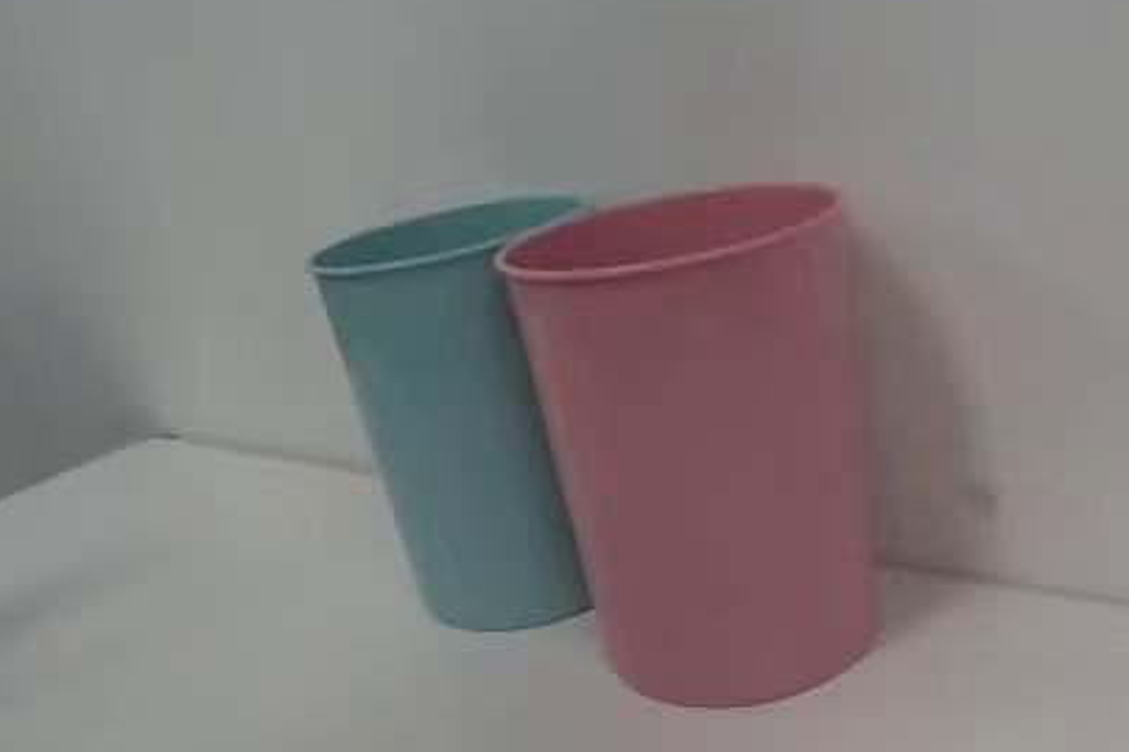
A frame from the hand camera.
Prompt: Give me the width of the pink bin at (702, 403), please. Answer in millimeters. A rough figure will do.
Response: Maybe 142mm.

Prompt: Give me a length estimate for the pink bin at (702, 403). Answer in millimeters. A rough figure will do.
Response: My estimate is 267mm.

